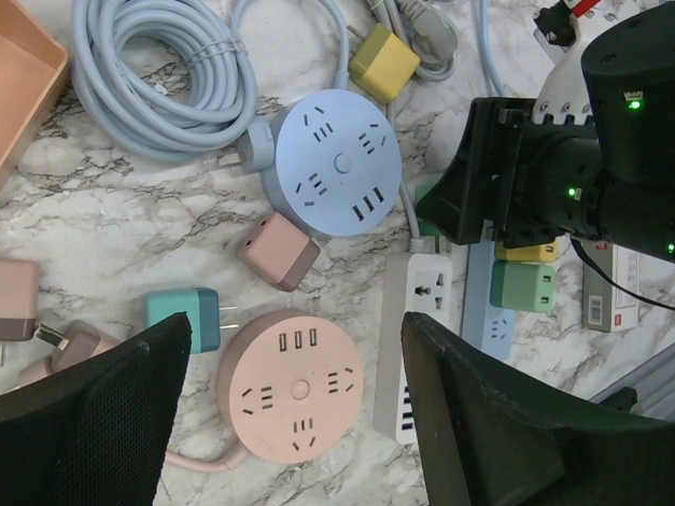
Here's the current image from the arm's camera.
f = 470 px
Q1. Is the list [the blue power strip seen at [487, 331], the pink round power strip seen at [290, 379]] already sorted by image x from smallest to largest, with x growing rightward?
A1. No

Q2. After trading the spots of the plug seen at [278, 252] and the blue power strip seen at [487, 331], which way would the plug have moved in the picture, left or right?
A2. Right

Q3. If the robot must leave behind whichever item appears nearer the bottom of the photo, which of the plug or the blue power strip seen at [487, 331] does it take?
A3. The plug

